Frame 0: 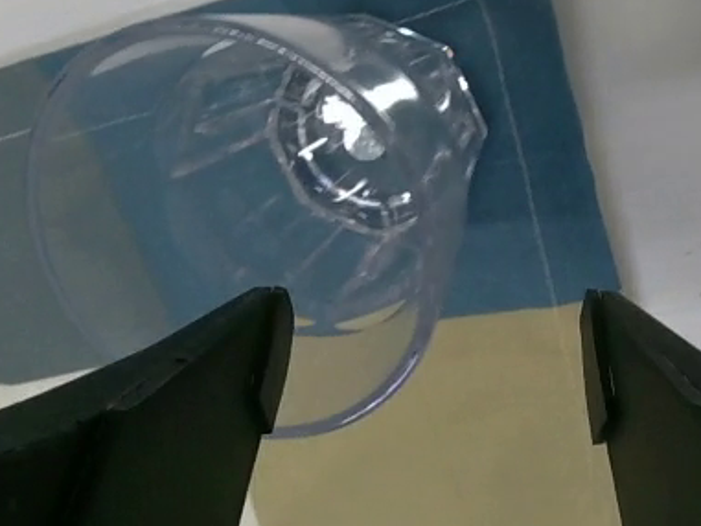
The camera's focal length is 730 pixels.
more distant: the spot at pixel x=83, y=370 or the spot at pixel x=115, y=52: the spot at pixel x=83, y=370
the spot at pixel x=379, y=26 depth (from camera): 19.3 cm
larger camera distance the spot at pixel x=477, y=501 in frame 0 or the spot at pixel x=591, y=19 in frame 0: the spot at pixel x=477, y=501 in frame 0
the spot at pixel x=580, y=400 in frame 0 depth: 22.1 cm
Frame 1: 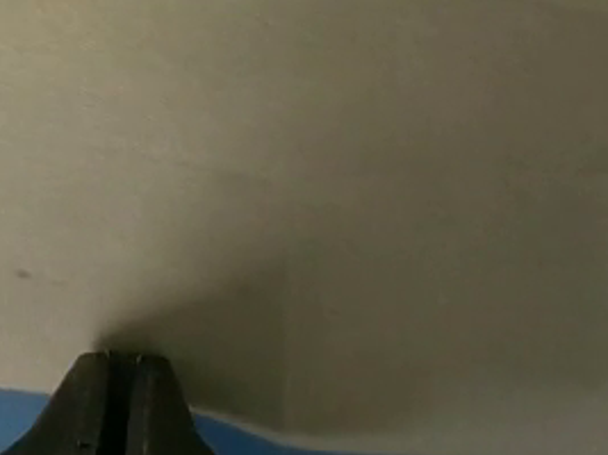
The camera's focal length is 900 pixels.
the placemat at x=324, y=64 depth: 11.6 cm
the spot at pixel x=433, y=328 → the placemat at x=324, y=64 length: 4.2 cm
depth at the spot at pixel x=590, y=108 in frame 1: 11.6 cm
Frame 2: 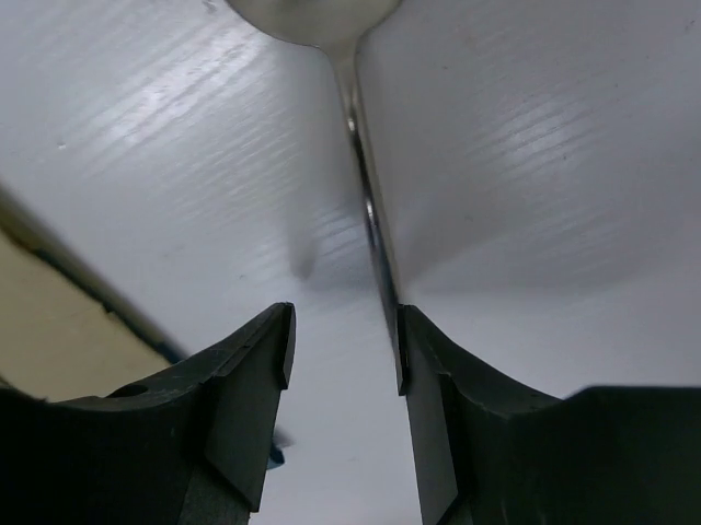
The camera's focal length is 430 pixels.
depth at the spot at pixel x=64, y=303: 16.7 cm
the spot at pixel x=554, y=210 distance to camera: 14.1 cm
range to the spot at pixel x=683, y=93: 11.8 cm
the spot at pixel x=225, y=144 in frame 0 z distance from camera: 22.4 cm
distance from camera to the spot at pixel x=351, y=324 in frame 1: 13.3 cm
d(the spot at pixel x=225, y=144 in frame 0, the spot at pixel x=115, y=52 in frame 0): 4.2 cm
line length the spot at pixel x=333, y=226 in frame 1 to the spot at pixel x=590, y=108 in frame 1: 3.5 cm
